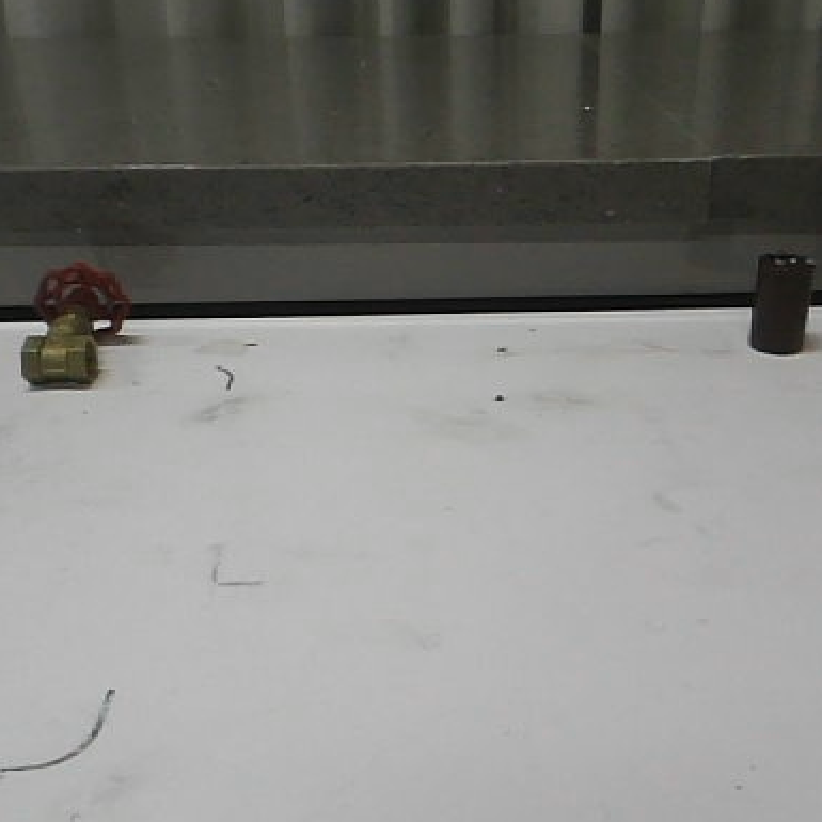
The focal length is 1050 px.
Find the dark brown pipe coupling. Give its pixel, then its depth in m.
(782, 304), 0.577 m
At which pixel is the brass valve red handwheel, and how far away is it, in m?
(73, 295), 0.602 m
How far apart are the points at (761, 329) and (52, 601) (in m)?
0.39
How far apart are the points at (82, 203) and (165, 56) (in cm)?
70.1
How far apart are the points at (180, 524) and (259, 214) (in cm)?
24.4
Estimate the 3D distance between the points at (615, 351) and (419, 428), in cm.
14.7
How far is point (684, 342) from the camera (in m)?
0.61
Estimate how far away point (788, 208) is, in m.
0.63
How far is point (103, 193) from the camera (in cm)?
62.0
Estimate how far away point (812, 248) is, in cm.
65.6
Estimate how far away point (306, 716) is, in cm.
33.8
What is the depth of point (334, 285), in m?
0.66
